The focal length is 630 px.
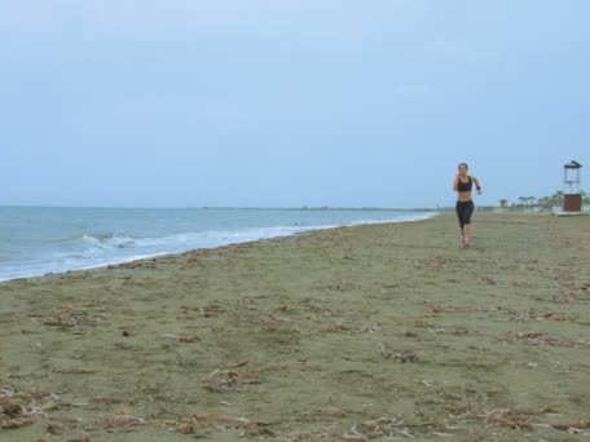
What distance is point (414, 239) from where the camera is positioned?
54.6 feet

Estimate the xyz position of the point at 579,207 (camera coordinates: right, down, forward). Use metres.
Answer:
(20.01, -0.95, 44.73)

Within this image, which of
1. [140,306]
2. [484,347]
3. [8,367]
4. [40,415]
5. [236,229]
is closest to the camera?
[40,415]

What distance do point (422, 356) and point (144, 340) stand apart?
6.35 ft

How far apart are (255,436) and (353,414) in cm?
54

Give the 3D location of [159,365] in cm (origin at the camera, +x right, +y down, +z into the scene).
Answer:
(-82, 88, 381)

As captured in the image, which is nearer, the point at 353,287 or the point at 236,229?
the point at 353,287

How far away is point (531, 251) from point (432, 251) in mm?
2099

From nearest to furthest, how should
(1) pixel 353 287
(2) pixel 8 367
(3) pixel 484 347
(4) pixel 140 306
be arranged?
(2) pixel 8 367 → (3) pixel 484 347 → (4) pixel 140 306 → (1) pixel 353 287

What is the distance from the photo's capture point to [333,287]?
23.8ft

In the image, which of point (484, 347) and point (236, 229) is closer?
point (484, 347)

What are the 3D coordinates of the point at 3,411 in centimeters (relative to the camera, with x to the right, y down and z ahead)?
(-136, 89, 290)

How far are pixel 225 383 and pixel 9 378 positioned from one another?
47.5 inches

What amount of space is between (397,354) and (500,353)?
0.70m

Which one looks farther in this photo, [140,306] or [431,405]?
[140,306]

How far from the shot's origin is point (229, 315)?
5.44 metres

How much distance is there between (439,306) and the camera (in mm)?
5950

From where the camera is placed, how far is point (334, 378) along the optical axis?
3587 mm

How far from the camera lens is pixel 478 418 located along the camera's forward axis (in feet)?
9.79

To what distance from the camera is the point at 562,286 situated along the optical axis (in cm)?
751

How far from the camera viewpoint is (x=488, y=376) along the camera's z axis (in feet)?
12.0

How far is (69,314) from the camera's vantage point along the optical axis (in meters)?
5.43

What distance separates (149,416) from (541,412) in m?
1.88
